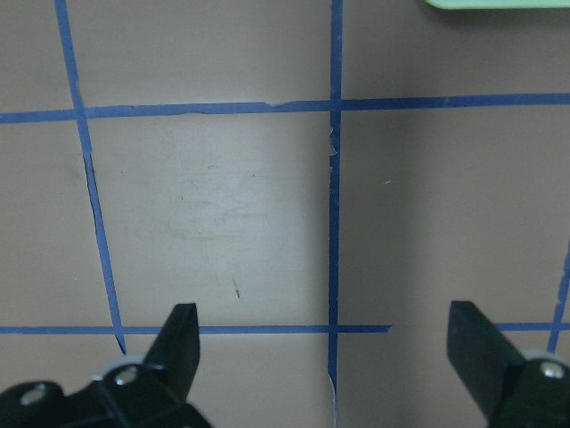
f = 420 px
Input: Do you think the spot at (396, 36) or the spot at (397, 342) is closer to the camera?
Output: the spot at (396, 36)
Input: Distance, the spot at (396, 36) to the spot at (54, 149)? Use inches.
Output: ~13.2 inches
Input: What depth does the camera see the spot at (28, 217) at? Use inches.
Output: ~16.7 inches
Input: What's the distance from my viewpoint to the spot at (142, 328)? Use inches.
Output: ~18.2 inches
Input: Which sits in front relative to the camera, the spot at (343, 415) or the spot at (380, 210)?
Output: the spot at (380, 210)
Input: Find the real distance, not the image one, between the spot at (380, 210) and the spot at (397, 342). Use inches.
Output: ~6.1 inches
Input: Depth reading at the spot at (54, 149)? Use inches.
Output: ~15.8 inches
